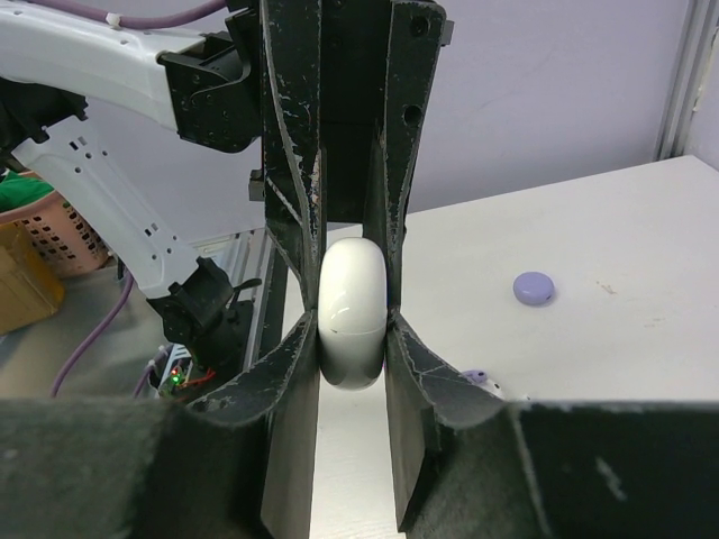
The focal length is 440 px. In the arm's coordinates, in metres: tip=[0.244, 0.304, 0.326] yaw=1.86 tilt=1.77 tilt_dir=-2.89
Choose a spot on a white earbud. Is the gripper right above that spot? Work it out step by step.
White earbud: at (353, 275)
Where the gripper would land: (353, 320)
Offset right in the picture ~ 0.004 m
Offset up in the picture ~ -0.007 m, ignoring height (the point only appears above the landing spot because of the viewpoint)
Picture right, in the arm's axes = (cos(yaw), sin(yaw)) = (cos(1.86), sin(1.86)) = (-0.285, 0.958)
Picture up, in the arm's axes = (-sin(yaw), cos(yaw)) = (-0.958, -0.285)
Move = offset right * picture right + offset up * picture up = 0.004 * (-0.285, 0.958) + (-0.007) * (-0.958, -0.285) = (0.006, 0.006) m
Target = tip + move = (0.244, 0.304) + (0.006, 0.006) = (0.250, 0.310) m
Length of the move = sqrt(0.006**2 + 0.006**2) = 0.008 m
Lined up (within 0.02 m)? 0.008 < 0.02, so yes
